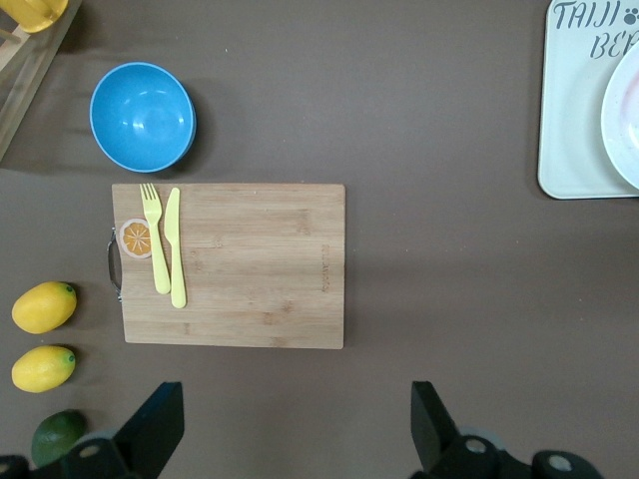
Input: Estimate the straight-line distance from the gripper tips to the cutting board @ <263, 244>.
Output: Around 394 mm, I'd say.
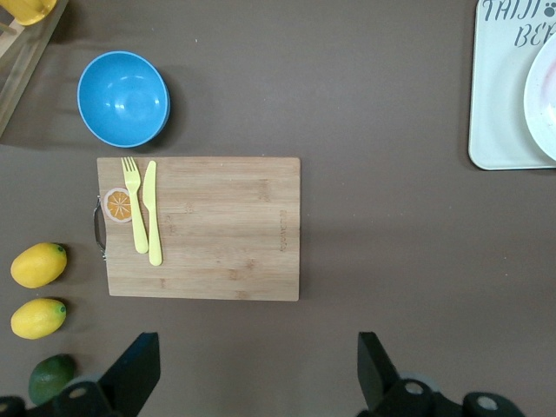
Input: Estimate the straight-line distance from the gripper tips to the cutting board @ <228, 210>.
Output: Around 395 mm, I'd say.
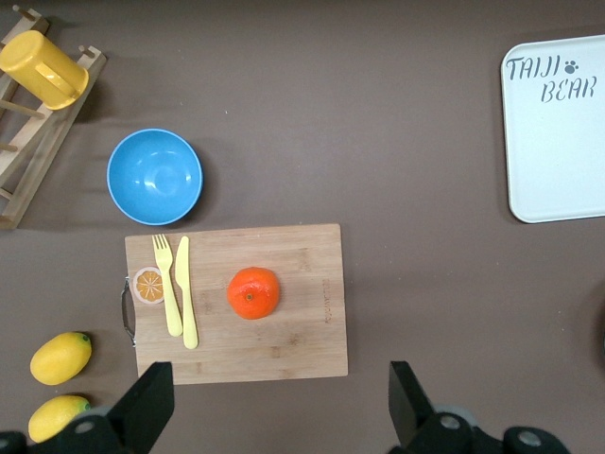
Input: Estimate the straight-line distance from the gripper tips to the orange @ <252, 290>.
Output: Around 345 mm, I'd say.
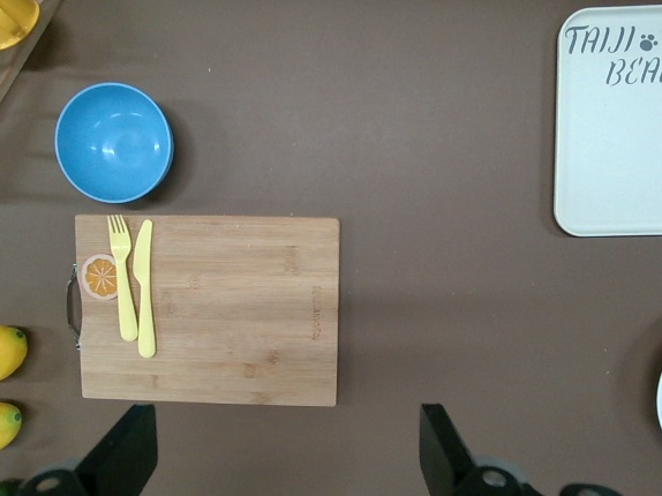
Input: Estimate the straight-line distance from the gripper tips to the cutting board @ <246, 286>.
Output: Around 398 mm, I'd say.
